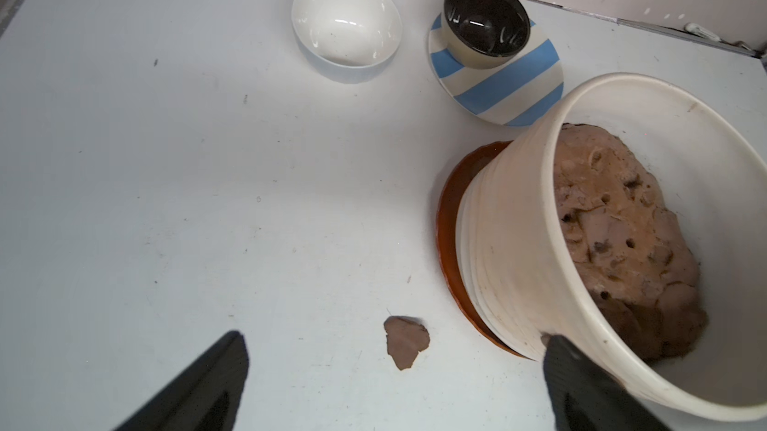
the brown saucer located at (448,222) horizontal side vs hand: right
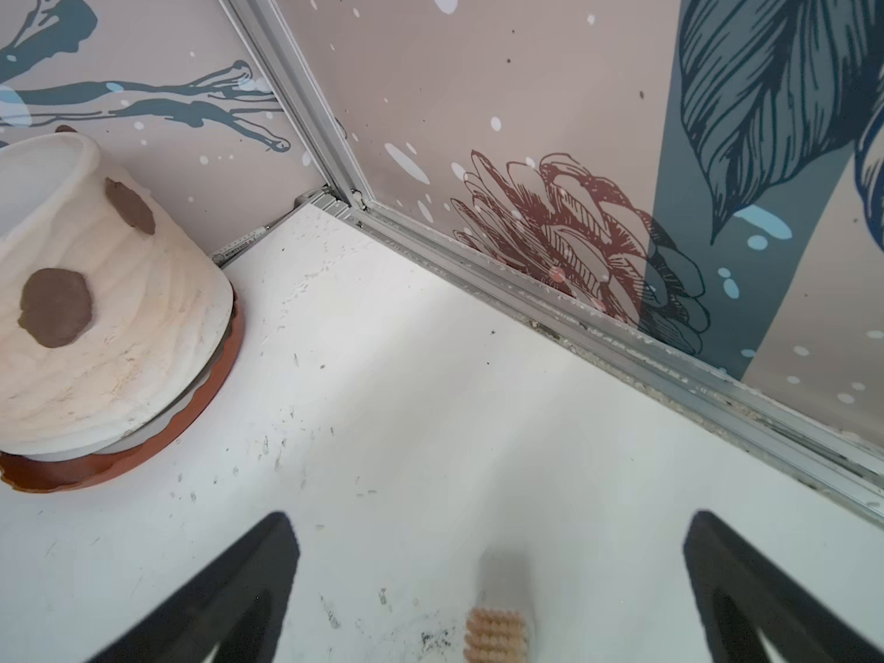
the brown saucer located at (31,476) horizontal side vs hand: left
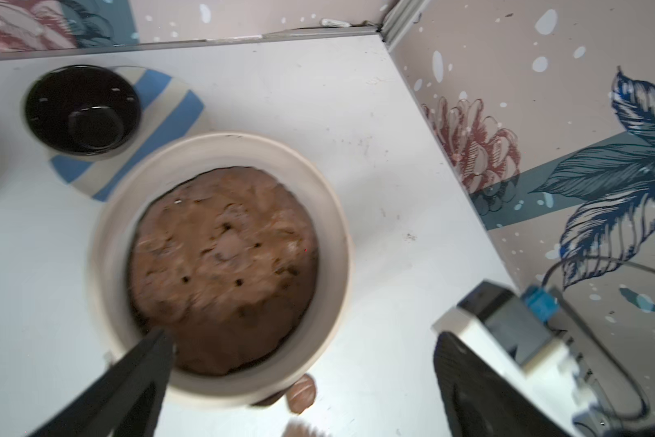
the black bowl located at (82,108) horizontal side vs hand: left
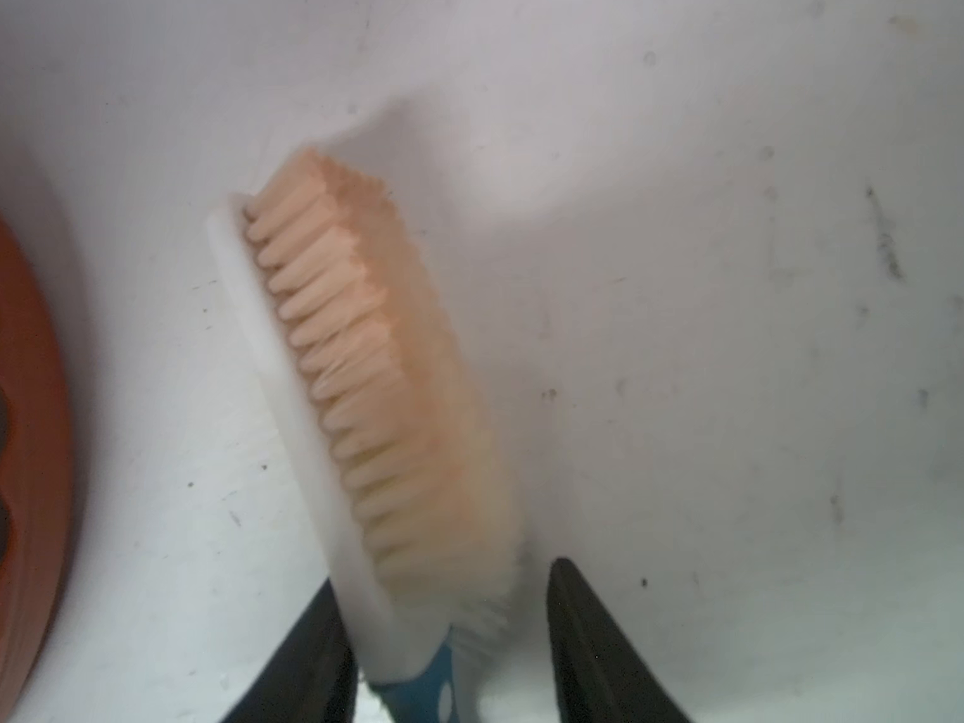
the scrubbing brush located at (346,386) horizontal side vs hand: left
